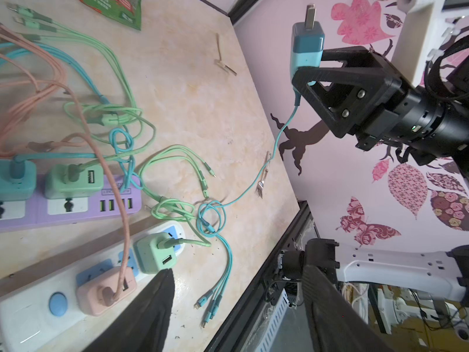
With the picture turned half a revolution, where would the gripper lie relative to the white power strip at (29, 325), left or right?
=> left
Sweeping your gaze down the frame from its upper edge, which would you notice first, the white power strip at (29, 325) or the plug at (70, 182)?
=> the plug
